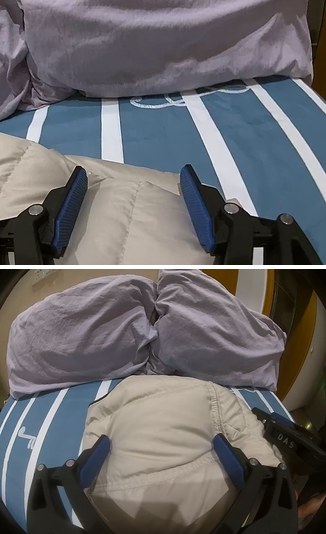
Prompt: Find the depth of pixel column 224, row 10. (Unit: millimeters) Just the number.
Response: 250

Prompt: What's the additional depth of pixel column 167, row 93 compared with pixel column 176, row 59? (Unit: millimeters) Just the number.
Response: 45

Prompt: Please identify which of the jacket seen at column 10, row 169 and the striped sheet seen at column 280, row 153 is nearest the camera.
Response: jacket

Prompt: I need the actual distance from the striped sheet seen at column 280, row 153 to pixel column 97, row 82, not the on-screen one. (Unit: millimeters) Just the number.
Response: 281

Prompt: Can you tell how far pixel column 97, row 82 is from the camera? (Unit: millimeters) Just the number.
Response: 285

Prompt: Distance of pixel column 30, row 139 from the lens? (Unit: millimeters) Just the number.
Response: 263

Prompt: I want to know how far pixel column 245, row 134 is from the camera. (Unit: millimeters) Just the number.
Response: 258

